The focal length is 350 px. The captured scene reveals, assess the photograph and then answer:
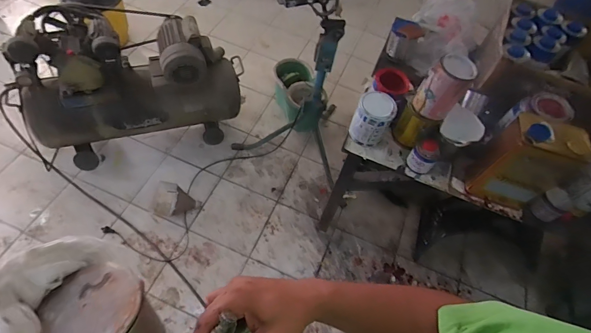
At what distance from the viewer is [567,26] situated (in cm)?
159.4

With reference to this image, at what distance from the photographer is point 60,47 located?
4.431ft

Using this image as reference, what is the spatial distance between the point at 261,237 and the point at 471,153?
102.3cm

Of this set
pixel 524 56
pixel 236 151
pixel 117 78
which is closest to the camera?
pixel 524 56

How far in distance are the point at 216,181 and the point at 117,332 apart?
158.6 centimetres

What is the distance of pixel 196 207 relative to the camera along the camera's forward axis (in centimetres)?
172.1

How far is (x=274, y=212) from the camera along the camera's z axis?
1.778 metres

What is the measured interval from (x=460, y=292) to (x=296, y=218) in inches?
35.88

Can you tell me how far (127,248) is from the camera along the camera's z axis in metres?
1.551

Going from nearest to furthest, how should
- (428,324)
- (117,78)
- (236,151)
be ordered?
1. (428,324)
2. (117,78)
3. (236,151)

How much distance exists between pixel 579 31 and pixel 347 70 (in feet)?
4.764

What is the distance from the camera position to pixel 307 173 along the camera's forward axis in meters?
1.949

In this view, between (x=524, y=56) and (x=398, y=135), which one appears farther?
(x=524, y=56)

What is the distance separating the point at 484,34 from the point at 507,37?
0.395 meters

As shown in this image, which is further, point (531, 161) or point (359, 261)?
point (359, 261)

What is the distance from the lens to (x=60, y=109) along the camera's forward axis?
151.6cm

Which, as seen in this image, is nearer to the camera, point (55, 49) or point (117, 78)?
point (55, 49)

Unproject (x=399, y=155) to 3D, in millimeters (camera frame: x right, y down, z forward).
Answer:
(333, -34, 1120)

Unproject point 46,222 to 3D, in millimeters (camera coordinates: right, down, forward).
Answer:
(-1135, 253, 1600)

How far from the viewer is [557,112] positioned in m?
0.984

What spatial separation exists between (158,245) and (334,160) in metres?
1.084

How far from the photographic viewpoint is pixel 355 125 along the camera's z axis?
3.471 ft

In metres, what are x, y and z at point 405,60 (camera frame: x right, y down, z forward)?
(0.444, -0.429, 1.409)
